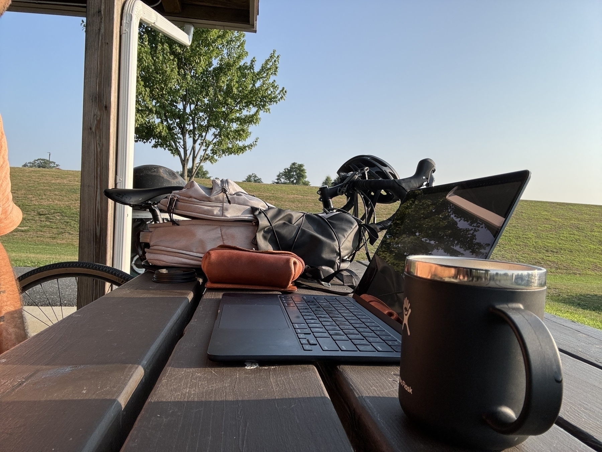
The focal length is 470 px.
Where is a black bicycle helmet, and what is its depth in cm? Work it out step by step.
Location: (373, 173)
Endpoints: (348, 159), (398, 198)
Apparent size = √((398 - 348)² + (198 - 159)²) = 63 px
True size ≈ 18.7 cm
Depth = focal length × true size / apparent size = 470 × 18.7 / 63 = 139.5 cm
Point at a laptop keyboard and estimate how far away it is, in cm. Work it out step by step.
Location: (336, 325)
Endpoints: (280, 300), (401, 347)
Apparent size = √((401 - 280)² + (347 - 300)²) = 130 px
True size ≈ 16.0 cm
Depth = focal length × true size / apparent size = 470 × 16.0 / 130 = 57.8 cm
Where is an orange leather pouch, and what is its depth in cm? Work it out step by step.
Location: (251, 269)
Endpoints: (201, 266), (301, 271)
Apparent size = √((301 - 201)² + (271 - 266)²) = 100 px
True size ≈ 17.0 cm
Depth = focal length × true size / apparent size = 470 × 17.0 / 100 = 79.9 cm
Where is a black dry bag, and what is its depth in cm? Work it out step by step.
Location: (310, 237)
Endpoints: (259, 225), (357, 248)
Apparent size = √((357 - 259)² + (248 - 225)²) = 101 px
True size ≈ 21.4 cm
Depth = focal length × true size / apparent size = 470 × 21.4 / 101 = 99.6 cm
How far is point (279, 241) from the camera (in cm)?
97.6
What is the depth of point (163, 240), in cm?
94.5
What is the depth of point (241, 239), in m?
0.963
